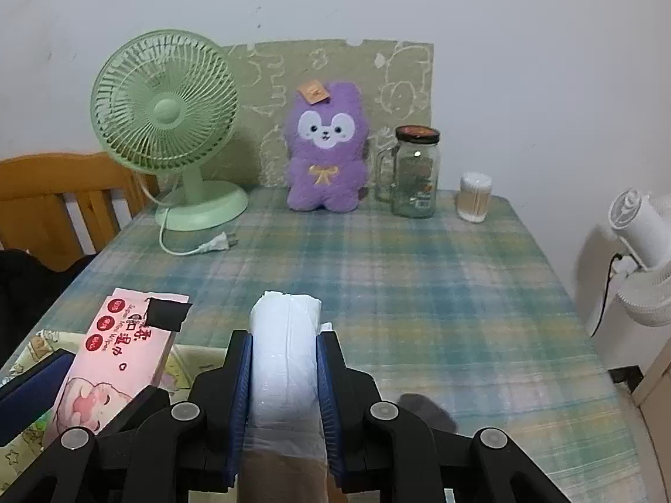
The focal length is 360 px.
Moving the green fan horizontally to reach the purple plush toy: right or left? right
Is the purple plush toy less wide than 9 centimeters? no
